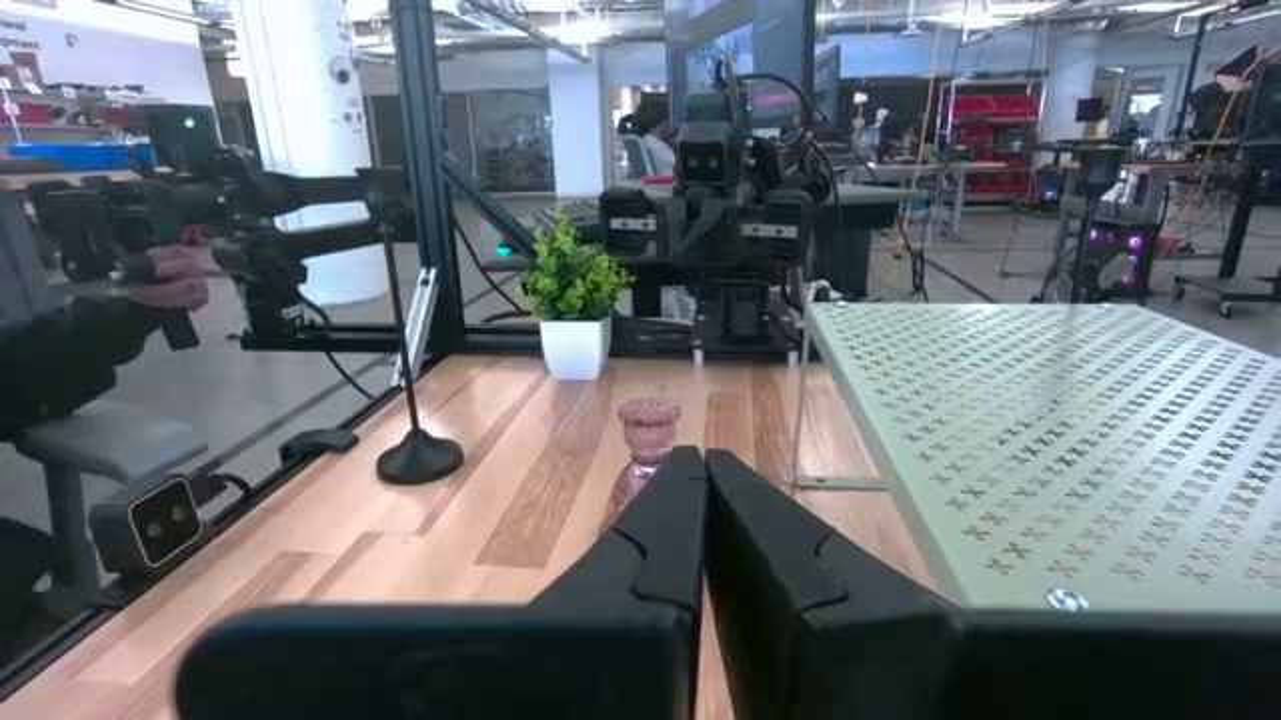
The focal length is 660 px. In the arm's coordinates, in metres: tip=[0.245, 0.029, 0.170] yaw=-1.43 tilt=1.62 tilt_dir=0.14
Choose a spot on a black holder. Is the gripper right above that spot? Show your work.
Black holder: pixel (425, 459)
Going straight down, the gripper lands: below the picture
Error right in the picture ≈ -0.182 m
Error up in the picture ≈ 0.360 m
Picture right, in the arm's axes = (cos(yaw), sin(yaw)) = (cos(-1.43), sin(-1.43)) = (0.140, -0.990)
Picture up, in the arm's axes = (-sin(yaw), cos(yaw)) = (0.990, 0.140)
Move = error right * picture right + error up * picture up = -0.182 * (0.140, -0.990) + 0.360 * (0.990, 0.140) = (0.331, 0.231) m
New position = tip + move = (0.245, 0.029) + (0.331, 0.231) = (0.576, 0.260) m
Length of the move = sqrt(0.331^2 + 0.231^2) = 0.404 m
Lined up (within 0.02 m)? 0.404 >= 0.02, so no
